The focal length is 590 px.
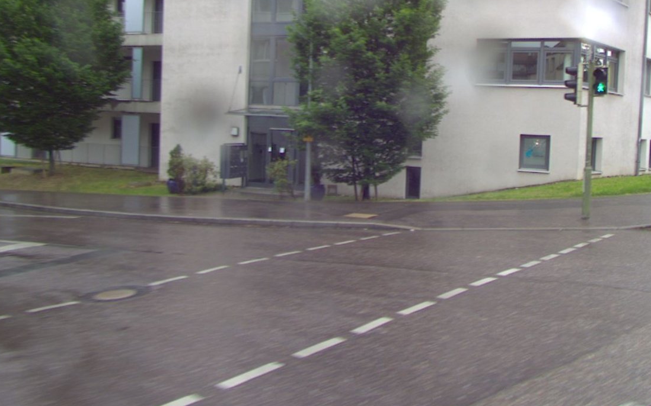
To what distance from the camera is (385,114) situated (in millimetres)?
14912

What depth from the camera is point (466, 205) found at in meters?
13.9

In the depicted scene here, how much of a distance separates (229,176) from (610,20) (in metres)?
13.5

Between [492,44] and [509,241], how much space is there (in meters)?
13.9

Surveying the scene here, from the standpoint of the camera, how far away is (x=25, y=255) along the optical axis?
32.1ft

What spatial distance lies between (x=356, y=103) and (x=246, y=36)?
7756 millimetres

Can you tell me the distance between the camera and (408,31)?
15.4 metres

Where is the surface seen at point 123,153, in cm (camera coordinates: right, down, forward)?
(-914, -220, 2711)

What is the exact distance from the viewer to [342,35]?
13.9 m

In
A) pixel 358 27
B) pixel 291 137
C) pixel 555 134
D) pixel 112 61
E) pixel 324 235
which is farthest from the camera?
pixel 112 61

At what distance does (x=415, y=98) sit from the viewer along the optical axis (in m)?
15.0

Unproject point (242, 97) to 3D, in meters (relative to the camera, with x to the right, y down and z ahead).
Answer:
(-3.02, -3.72, 21.53)

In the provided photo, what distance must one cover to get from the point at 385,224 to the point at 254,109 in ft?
35.8

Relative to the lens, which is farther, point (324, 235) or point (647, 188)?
point (647, 188)

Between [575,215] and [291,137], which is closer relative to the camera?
[575,215]

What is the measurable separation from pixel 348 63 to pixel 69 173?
48.7ft

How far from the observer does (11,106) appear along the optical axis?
21754 mm

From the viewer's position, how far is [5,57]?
789 inches

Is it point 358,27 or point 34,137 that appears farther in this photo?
point 34,137

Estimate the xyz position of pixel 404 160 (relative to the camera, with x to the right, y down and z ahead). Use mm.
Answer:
(2668, -1364, 19524)

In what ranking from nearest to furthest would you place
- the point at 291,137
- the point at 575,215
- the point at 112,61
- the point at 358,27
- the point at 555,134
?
the point at 575,215
the point at 358,27
the point at 291,137
the point at 555,134
the point at 112,61

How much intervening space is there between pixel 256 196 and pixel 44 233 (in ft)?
20.7

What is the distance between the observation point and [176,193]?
1927 centimetres
